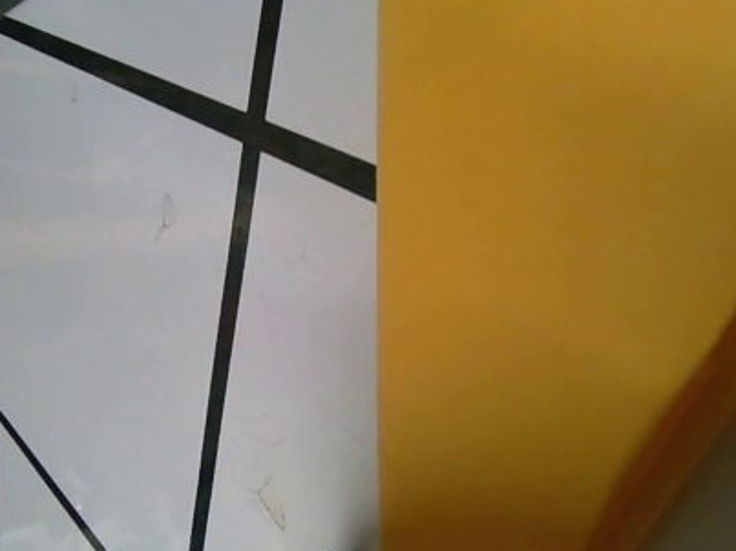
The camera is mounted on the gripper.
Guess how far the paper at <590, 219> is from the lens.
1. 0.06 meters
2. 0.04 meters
1
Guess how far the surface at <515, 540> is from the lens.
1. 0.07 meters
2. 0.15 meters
1
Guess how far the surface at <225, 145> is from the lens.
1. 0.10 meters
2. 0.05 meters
1
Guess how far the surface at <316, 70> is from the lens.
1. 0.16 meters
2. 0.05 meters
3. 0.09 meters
3
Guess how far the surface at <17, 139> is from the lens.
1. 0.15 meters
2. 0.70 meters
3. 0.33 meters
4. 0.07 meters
1
